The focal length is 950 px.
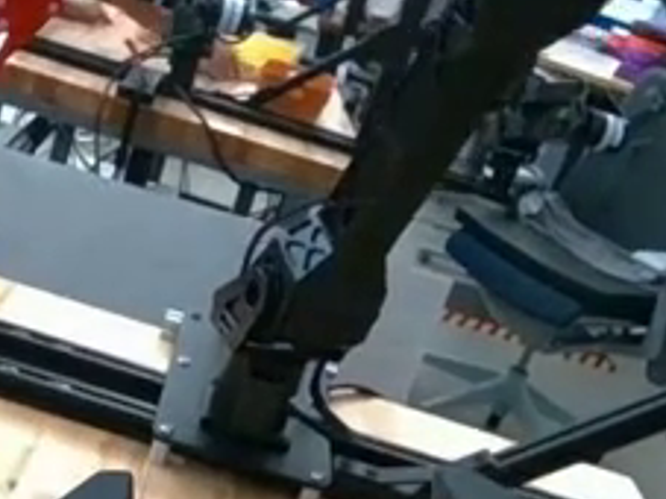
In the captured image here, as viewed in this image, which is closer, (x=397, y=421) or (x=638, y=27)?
(x=397, y=421)

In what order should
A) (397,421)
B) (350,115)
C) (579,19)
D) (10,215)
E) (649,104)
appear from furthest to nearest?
(649,104) → (350,115) → (10,215) → (397,421) → (579,19)

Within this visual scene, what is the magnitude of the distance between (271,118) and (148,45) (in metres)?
0.344

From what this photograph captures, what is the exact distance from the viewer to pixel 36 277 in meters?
1.589

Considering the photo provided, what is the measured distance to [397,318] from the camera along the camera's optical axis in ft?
5.546

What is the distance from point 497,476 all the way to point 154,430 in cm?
23.4

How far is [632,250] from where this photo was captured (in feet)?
9.025

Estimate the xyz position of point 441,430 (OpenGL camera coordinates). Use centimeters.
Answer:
(8.9, -15.2, -80.3)

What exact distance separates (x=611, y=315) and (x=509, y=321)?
26.1 cm

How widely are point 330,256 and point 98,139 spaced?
109.6 centimetres

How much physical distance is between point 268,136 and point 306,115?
17.4 cm

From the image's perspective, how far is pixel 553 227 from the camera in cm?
285.3

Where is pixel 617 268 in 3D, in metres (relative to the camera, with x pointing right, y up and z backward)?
(0.731, -0.059, -2.611)

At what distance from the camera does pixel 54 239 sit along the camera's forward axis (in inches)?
61.59

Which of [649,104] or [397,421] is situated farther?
[649,104]

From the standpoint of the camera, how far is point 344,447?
2.252 feet

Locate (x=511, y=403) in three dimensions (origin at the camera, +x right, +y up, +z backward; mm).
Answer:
(497, -442, -2752)

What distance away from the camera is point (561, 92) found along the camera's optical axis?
1647mm

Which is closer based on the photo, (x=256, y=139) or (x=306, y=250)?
(x=306, y=250)

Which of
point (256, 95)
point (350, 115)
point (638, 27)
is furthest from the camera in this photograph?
point (638, 27)

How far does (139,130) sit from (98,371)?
3.314ft

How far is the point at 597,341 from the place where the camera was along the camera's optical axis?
8.415ft

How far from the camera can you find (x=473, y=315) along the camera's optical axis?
2957 mm
